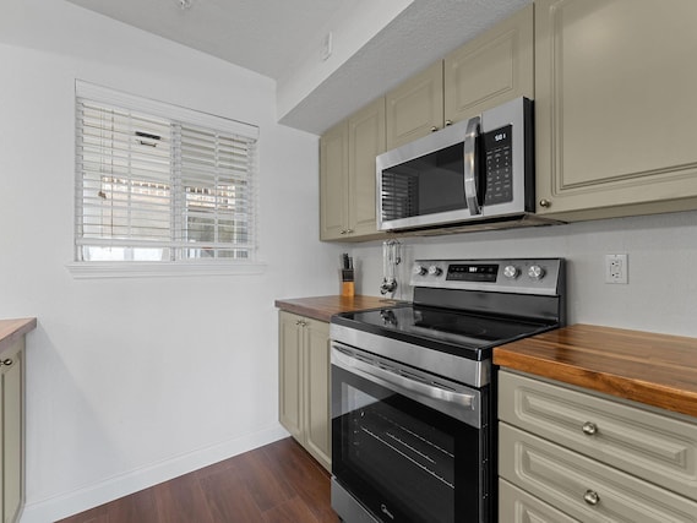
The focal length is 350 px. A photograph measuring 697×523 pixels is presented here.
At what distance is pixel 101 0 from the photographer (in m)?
1.76

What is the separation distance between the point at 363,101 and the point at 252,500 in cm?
232

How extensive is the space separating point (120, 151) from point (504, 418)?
224cm

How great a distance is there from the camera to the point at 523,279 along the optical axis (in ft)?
5.01

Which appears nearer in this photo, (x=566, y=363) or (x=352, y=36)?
(x=566, y=363)

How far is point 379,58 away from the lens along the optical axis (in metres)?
1.67

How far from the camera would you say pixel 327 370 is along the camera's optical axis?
73.1 inches

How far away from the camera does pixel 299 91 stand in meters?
2.17

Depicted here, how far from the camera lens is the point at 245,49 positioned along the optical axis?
2.12 m

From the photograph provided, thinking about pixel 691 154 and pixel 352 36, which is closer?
pixel 691 154

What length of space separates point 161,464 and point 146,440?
6.8 inches

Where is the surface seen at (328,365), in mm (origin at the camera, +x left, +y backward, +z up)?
(101, -1840, -553)

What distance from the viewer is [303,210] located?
2599 mm

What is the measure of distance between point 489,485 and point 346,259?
5.90 feet

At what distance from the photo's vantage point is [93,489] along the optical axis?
6.01 feet

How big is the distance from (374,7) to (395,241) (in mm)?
1247

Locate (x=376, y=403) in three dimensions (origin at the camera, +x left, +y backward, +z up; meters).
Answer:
(-0.12, -1.44, -0.59)

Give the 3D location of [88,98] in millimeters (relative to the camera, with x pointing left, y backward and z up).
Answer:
(1354, -1851, 851)

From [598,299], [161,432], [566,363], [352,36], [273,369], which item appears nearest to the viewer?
[566,363]

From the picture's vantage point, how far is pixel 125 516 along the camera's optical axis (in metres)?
1.76

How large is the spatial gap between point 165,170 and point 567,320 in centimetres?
227

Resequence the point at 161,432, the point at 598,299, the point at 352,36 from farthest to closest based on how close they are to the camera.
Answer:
the point at 161,432 → the point at 352,36 → the point at 598,299

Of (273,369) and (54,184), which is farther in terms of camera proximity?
(273,369)
